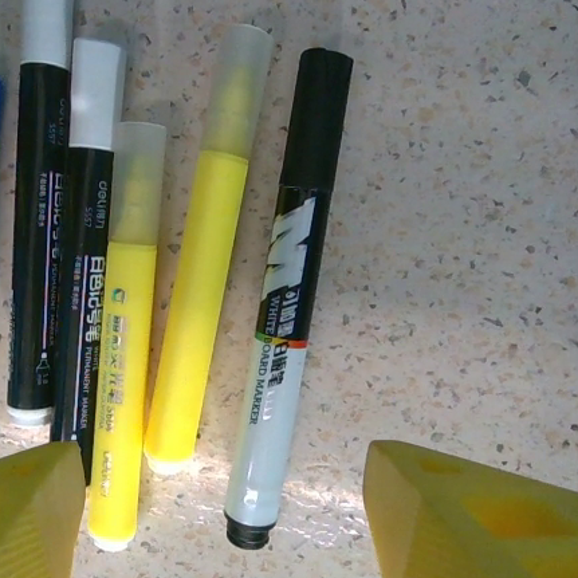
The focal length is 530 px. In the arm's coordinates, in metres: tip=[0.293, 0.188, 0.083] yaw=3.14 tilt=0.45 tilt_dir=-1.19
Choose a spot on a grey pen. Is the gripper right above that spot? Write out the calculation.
Grey pen: at (275, 362)
Spot straight below the gripper: (257, 385)
Gap right in the picture ≈ 0.005 m
Gap up in the picture ≈ 0.006 m
Picture right, in the arm's axes = (cos(yaw), sin(yaw)) = (cos(3.14), sin(3.14)) = (-1.000, 0.002)
Picture up, in the arm's axes = (-sin(yaw), cos(yaw)) = (-0.002, -1.000)
Move = gap right × picture right + gap up × picture up = 0.005 × (-1.000, 0.002) + 0.006 × (-0.002, -1.000) = (-0.005, -0.006) m
Goal = tip + move = (0.293, 0.188) + (-0.005, -0.006) = (0.288, 0.182) m
Distance to move = √((-0.005)² + (-0.006)²) = 0.008 m
Lined up (within 0.02 m)? 0.008 < 0.02, so yes
